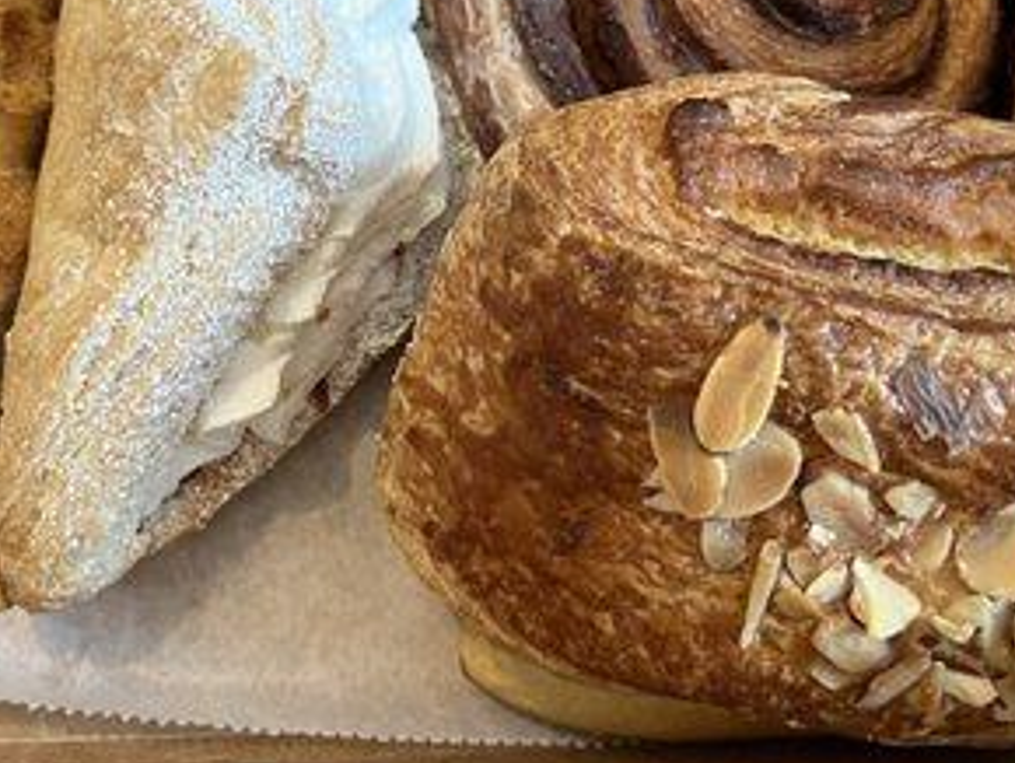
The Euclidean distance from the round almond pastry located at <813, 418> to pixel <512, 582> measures 50 millimetres.
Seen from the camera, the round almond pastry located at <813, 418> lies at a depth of 361 millimetres.
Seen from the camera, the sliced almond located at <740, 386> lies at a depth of 360 millimetres.
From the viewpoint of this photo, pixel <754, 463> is 364 millimetres away.
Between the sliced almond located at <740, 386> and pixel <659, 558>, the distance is 28 millimetres.
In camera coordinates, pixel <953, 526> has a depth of 365 millimetres.
